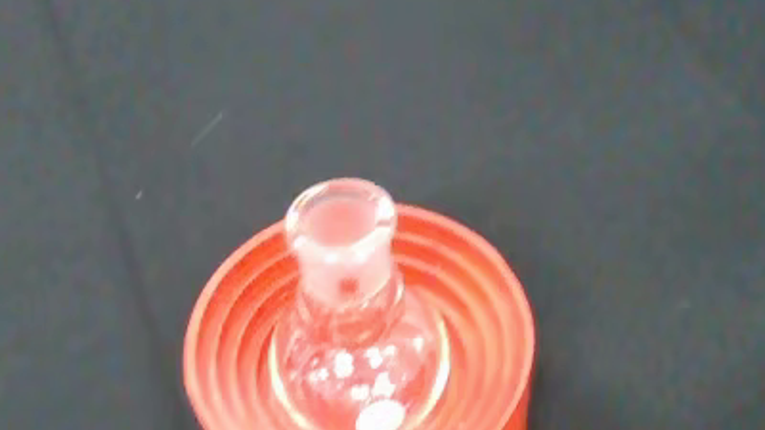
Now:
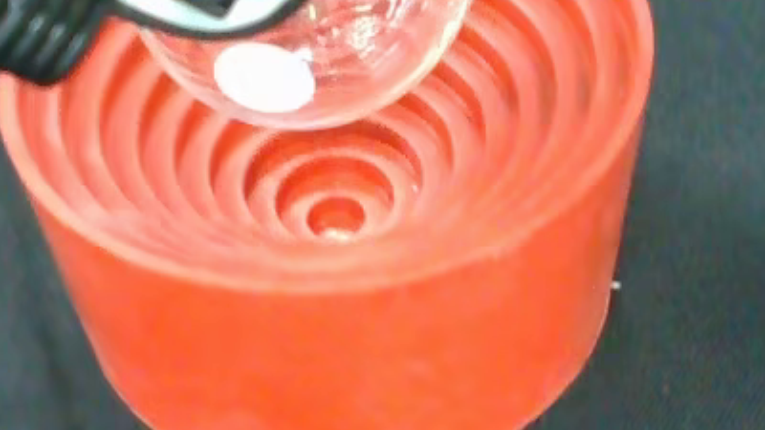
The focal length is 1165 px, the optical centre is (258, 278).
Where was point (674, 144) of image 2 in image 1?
[568, 355]
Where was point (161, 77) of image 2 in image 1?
[264, 343]
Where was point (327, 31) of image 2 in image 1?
[358, 354]
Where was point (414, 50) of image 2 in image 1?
[403, 358]
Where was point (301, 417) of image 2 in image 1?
out of view
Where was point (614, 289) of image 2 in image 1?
out of view
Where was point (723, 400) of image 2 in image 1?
out of view
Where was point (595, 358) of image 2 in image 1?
out of view
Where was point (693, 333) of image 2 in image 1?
out of view
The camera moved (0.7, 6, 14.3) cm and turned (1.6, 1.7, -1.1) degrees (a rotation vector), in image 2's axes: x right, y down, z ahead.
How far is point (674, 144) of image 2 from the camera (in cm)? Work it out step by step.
Same point in image 1: (568, 355)
Lens distortion: small
Corrected for the turn = (568, 355) rotated by (-1.6, -1.7, 1.1) degrees = (530, 393)
Parallax in y = 393 − 144 = 249 px
Pixels from centre = 393 − 278 = 115 px
Depth = (focal length × move down − pixels from centre × move ahead) / parallax = (1165 × 6 − 115 × 14.3) / 249 = (6990 − 1644.5) / 249 = 5345.5 / 249 = 21.5 cm
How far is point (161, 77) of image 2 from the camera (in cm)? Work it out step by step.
Same point in image 1: (264, 343)
Lens distortion: small
Corrected for the turn = (264, 343) rotated by (-1.6, -1.7, 1.1) degrees = (228, 375)
Parallax in y = 375 − 77 = 298 px
Pixels from centre = 375 − 278 = 97 px
Depth = (focal length × move down − pixels from centre × move ahead) / parallax = (1165 × 6 − 97 × 14.3) / 298 = (6990 − 1387.1) / 298 = 5602.9 / 298 = 18.8 cm
